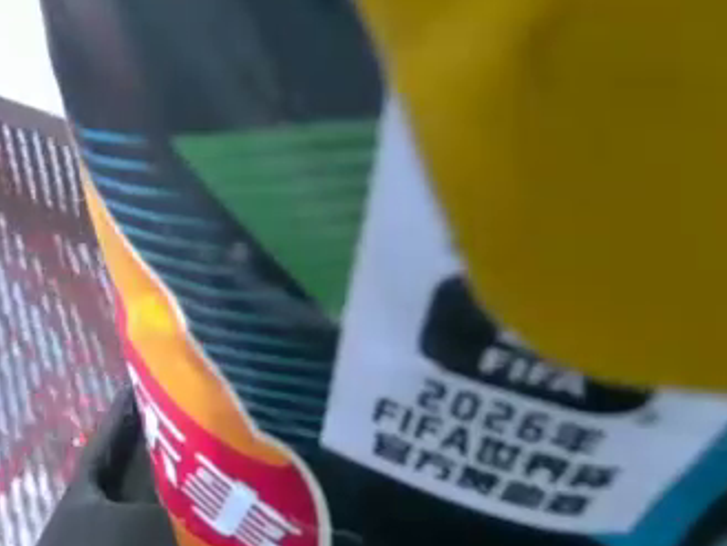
How far apart, point to point, are pixel x=56, y=275 and pixel x=27, y=224 (centimetres)? Just the number.
Answer:
3.9
How far into the scene is pixel x=184, y=284, counting from the camera (centimetres)? Just the number.
Answer:
4.4
Say the depth of pixel x=40, y=359. Give it in centimetres. Just the number.
Answer:
38.5
distance from camera to pixel x=38, y=421 (centimetres)? Just the number.
Answer:
36.9
Tell me the distance between the camera and pixel x=56, y=275. Give it in centimetres. Just the number.
Answer:
41.1
